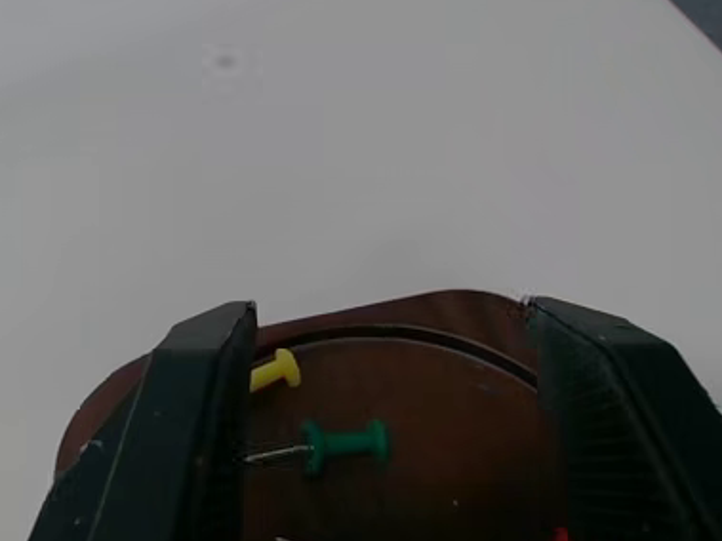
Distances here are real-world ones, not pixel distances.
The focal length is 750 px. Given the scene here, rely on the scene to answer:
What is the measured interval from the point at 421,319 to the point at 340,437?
0.094ft

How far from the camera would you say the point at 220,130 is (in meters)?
0.18

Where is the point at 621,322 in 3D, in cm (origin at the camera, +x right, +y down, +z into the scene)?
(3.2, 0.6, 9.4)

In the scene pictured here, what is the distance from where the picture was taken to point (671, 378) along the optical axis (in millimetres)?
76

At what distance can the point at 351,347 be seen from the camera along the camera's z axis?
140 millimetres

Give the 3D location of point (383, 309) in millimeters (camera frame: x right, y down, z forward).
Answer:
(4, 7, 145)

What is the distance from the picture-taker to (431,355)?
0.461 feet

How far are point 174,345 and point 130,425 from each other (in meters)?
0.02

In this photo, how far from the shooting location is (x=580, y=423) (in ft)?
0.29

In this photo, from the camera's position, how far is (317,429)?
0.13 meters

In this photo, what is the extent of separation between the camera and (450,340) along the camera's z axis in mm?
142

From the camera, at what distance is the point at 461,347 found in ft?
0.46

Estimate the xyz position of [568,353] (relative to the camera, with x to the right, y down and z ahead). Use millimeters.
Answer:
(25, 10, 92)

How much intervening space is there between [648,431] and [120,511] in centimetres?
4.7

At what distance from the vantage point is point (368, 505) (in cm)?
12.4
